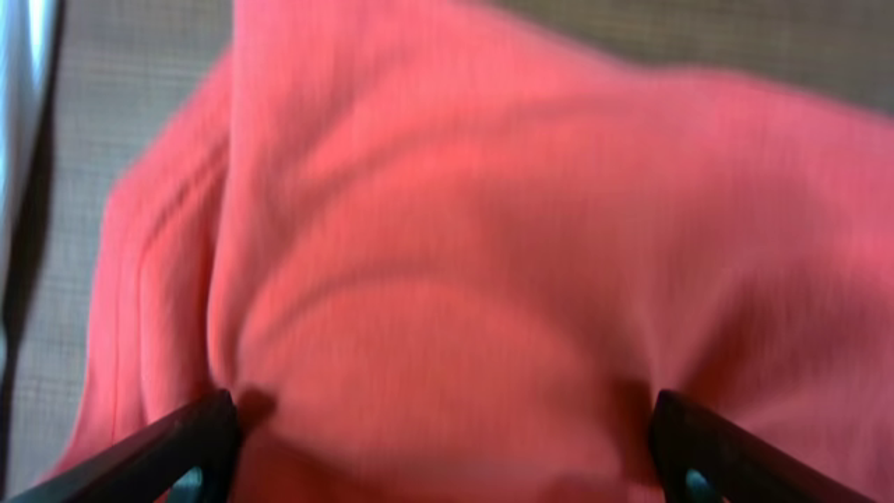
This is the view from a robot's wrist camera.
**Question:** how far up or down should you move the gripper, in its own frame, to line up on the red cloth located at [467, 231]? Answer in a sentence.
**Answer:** I'd say 1.2 inches up.

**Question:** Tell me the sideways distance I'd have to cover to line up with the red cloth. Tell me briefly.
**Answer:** Approximately 0.2 inches to the right.

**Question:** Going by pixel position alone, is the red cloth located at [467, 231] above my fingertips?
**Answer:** Yes.

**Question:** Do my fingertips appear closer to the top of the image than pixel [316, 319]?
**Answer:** No.

